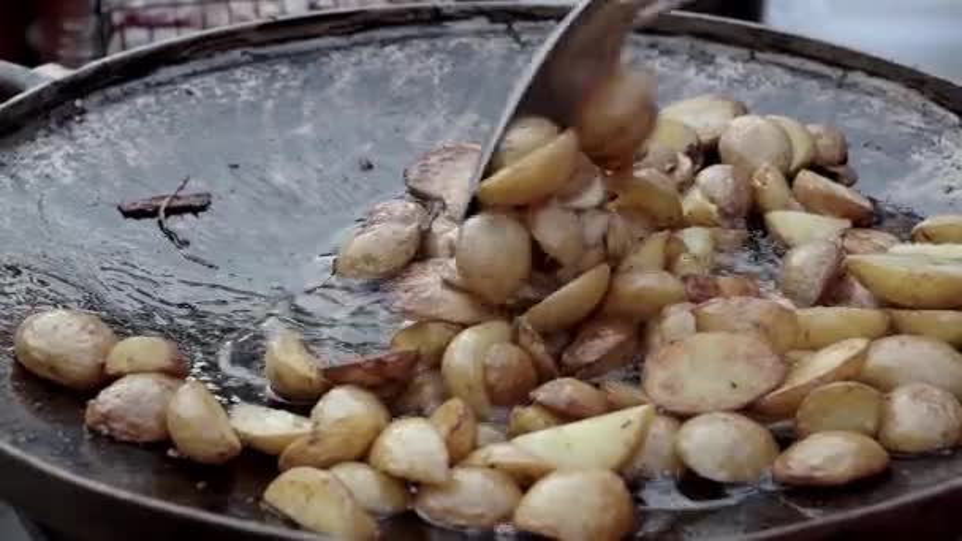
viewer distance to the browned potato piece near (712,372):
0.817 meters.
